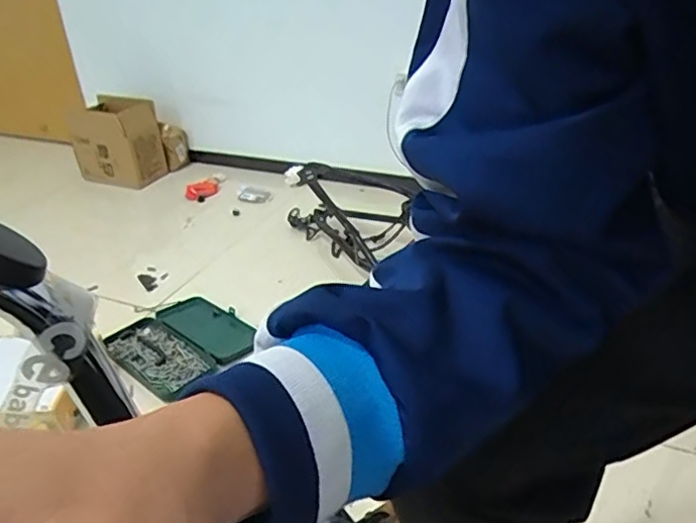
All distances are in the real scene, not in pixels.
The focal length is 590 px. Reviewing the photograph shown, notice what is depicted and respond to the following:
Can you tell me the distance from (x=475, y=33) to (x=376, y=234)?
1227 millimetres

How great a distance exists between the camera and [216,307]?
1290 millimetres

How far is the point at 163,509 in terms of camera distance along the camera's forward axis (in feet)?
0.44

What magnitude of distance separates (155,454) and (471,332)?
0.14 meters

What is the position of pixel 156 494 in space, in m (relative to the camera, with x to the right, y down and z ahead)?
(-0.044, 0.054, 0.136)

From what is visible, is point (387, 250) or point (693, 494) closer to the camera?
point (693, 494)

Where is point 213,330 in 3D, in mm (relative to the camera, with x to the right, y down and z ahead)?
(-282, 145, 1227)

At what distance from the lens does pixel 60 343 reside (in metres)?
0.31

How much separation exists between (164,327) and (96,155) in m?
0.93

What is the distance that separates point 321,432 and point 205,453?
4.4cm

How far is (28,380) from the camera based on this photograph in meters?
0.32

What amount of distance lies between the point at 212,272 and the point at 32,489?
1344mm

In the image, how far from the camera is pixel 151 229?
1.68 m

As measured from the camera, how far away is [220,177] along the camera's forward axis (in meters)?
1.94

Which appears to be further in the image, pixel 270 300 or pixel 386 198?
pixel 386 198

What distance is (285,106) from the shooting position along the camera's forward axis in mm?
2098

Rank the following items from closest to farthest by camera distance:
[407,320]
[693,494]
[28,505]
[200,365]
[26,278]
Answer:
[28,505], [407,320], [26,278], [693,494], [200,365]

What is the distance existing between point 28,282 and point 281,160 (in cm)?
173.8

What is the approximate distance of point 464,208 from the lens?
0.874 feet

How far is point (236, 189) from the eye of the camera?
185.1cm

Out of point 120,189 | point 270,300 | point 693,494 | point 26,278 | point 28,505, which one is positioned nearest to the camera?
point 28,505

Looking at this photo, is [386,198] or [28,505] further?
[386,198]

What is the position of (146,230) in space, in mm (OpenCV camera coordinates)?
(-576, -88, 1675)
